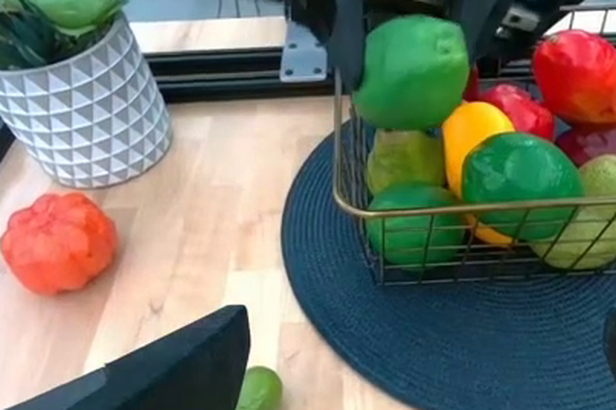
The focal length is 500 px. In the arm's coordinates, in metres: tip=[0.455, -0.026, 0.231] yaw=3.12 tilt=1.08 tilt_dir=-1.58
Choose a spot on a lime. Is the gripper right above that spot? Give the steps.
Lime: at (410, 67)
Going straight down, the gripper lands: below the image
Offset right in the image ≈ 0.002 m
Offset up in the image ≈ 0.141 m
Image right, in the arm's axes = (cos(yaw), sin(yaw)) = (cos(3.12), sin(3.12)) = (-1.000, 0.022)
Image up, in the arm's axes = (-sin(yaw), cos(yaw)) = (-0.022, -1.000)
Move = offset right · image right + offset up · image up = 0.002 · (-1.000, 0.022) + 0.141 · (-0.022, -1.000) = (-0.005, -0.141) m
New position = tip + move = (0.455, -0.026) + (-0.005, -0.141) = (0.450, -0.167) m
Length of the move = √((-0.005)² + (-0.141)²) = 0.141 m
Lined up (within 0.02 m)? 0.141 ≥ 0.02, so no
